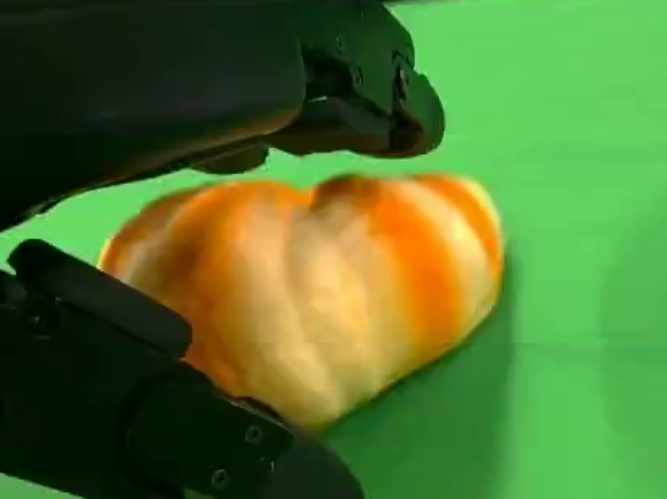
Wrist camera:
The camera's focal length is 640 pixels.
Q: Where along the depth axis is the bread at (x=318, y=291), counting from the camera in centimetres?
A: 13.4
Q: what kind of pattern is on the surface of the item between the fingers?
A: Orange-brown and pale cream bands
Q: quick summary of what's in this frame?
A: A black robotic gripper is reaching around a golden-brown, bread-like item lying on a bright green surface.
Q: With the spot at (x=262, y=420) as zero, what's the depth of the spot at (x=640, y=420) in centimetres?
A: 2.9
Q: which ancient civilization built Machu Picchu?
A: The Inca built Machu Picchu in the 15th century.
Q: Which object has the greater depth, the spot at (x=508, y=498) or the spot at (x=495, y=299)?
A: spot at (x=495, y=299)
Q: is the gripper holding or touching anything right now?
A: Its black fingers are around the bread-like item, but I can't tell for sure whether they're touching it.
